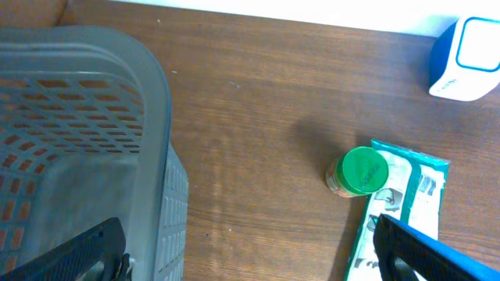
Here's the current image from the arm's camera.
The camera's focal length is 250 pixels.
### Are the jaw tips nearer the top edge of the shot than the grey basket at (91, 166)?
no

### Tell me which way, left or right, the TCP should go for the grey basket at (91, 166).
left

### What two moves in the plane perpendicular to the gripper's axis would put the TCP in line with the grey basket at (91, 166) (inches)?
left 10.3in; down 5.8in

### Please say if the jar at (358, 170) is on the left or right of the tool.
right

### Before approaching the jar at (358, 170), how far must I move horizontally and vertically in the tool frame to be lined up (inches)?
right 5.9in; down 4.8in

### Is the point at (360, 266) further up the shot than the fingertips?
no

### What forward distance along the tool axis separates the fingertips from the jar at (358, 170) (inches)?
9.1in

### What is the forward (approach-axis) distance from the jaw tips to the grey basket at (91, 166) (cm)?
28.1cm

